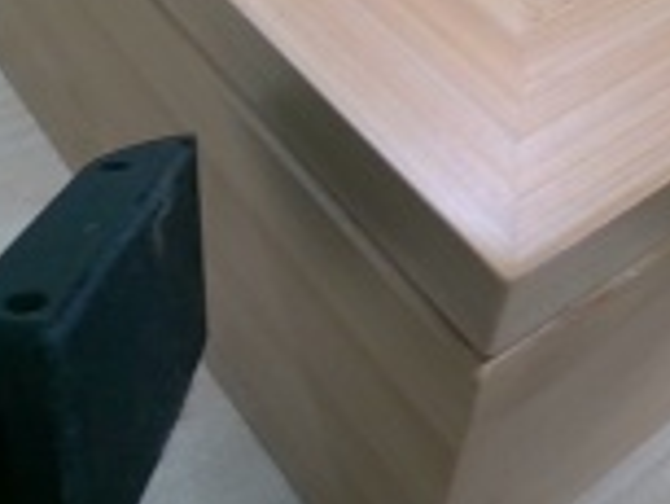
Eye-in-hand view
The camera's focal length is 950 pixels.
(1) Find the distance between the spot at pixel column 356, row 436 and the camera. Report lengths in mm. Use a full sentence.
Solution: The estimated depth of the spot at pixel column 356, row 436 from the camera is 103 mm.
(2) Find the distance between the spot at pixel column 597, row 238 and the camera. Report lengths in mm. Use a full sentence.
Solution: The estimated depth of the spot at pixel column 597, row 238 from the camera is 71 mm.
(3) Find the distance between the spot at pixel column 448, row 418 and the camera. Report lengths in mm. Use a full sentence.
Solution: The estimated depth of the spot at pixel column 448, row 418 from the camera is 84 mm.
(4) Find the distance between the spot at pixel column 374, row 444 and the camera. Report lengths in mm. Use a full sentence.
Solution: The estimated depth of the spot at pixel column 374, row 444 from the camera is 100 mm.
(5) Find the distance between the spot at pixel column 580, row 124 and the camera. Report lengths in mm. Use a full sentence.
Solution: The estimated depth of the spot at pixel column 580, row 124 from the camera is 75 mm.
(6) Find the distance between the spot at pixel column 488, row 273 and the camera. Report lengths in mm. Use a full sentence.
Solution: The estimated depth of the spot at pixel column 488, row 273 from the camera is 68 mm.
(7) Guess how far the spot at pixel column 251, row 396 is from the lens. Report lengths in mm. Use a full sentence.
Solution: Looking through the camera, the spot at pixel column 251, row 396 is about 143 mm away.
